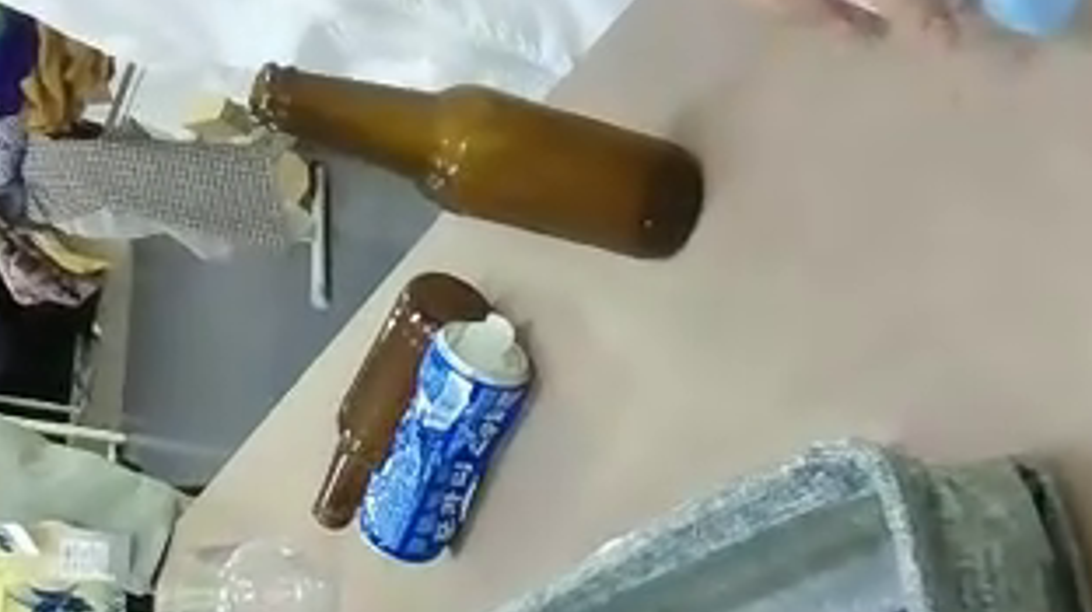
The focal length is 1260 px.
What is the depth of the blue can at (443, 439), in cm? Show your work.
Real size ~ 13.8 cm
Edge pixels: (388, 551), (504, 319)
Size in pixels = sqrt((504 - 388)**2 + (551 - 319)**2) = 259 px
Distance = focal length * real size / size in pixels = 1260 * 13.8 / 259 = 67.1 cm
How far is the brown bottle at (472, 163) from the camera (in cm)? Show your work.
Real size ~ 5.1 cm
Edge pixels: (461, 210), (491, 88)
Size in pixels = sqrt((491 - 461)**2 + (210 - 88)**2) = 126 px
Distance = focal length * real size / size in pixels = 1260 * 5.1 / 126 = 51.0 cm
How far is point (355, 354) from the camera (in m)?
0.860
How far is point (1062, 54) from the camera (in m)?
0.368
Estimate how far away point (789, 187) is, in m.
0.483
